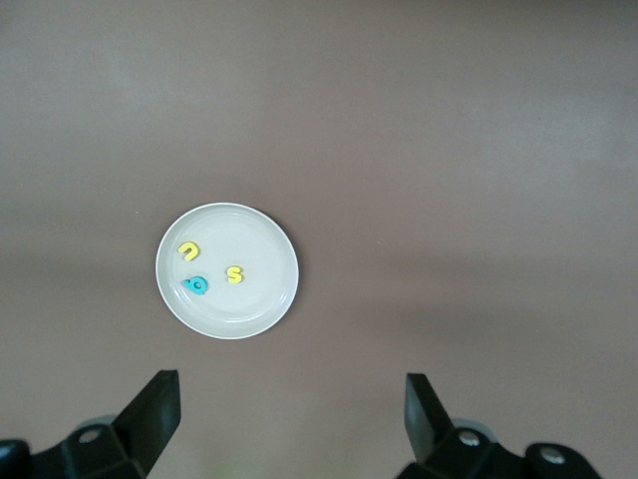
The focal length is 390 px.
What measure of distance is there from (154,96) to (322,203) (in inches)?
10.51

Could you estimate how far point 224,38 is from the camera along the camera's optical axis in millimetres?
498

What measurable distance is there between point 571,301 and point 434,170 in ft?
0.985

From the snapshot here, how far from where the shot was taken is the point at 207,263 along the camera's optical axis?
1.827 ft

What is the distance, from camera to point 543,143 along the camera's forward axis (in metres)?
0.535

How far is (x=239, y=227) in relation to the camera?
545 mm

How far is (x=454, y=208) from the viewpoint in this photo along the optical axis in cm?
55.2

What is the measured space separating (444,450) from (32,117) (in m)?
0.630

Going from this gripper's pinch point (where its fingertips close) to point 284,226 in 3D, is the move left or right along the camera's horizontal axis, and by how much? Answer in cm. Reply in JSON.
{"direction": "left", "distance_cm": 4.2}

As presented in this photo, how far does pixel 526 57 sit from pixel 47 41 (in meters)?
0.630

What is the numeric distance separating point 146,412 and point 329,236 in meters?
0.445

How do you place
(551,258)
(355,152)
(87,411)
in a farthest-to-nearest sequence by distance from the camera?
(87,411) > (551,258) > (355,152)

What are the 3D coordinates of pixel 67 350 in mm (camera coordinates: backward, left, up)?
(-586, 390, -168)

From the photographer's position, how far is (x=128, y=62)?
1.646 ft

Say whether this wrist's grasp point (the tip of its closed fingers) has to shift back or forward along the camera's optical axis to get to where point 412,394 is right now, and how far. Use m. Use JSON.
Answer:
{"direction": "back", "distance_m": 0.029}

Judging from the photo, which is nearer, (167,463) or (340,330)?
(340,330)

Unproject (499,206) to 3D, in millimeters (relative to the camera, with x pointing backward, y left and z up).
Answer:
(-553, -257, 50)

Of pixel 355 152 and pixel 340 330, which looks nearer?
pixel 355 152

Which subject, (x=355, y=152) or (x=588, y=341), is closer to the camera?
(x=355, y=152)

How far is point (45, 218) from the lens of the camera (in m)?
0.542

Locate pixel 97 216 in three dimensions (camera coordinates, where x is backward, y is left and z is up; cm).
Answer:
(-54.3, 31.8, 3.5)

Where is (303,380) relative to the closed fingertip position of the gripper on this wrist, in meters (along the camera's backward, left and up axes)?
(-0.441, 0.017, -0.160)

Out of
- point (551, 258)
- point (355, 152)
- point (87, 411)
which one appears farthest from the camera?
point (87, 411)

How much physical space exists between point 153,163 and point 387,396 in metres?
0.497

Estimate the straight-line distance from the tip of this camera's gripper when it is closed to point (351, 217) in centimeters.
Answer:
40.3

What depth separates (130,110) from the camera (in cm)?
51.4

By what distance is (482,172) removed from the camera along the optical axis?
542 mm
